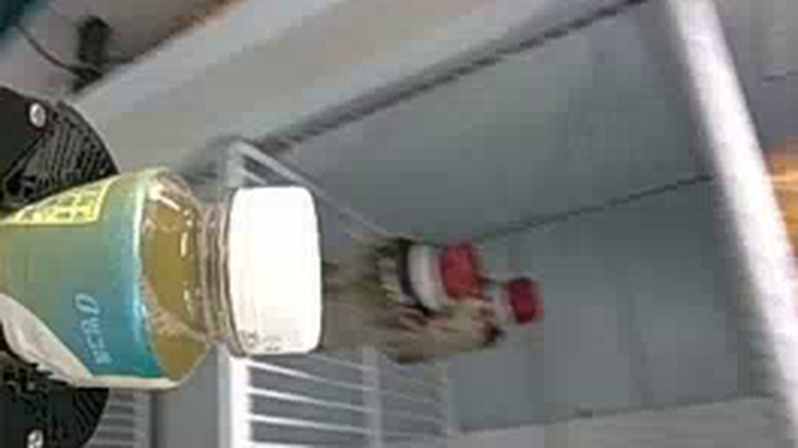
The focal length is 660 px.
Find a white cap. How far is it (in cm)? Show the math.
Location: (276, 270)
Endpoints: (275, 186), (275, 352)
Size in the image = 352 - 186 = 166 px
Real size ≈ 3.7 cm
Depth = focal length × real size / size in the image = 660 × 3.7 / 166 = 14.7 cm
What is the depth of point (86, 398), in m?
0.171
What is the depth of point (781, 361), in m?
0.250
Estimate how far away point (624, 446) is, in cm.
57.5
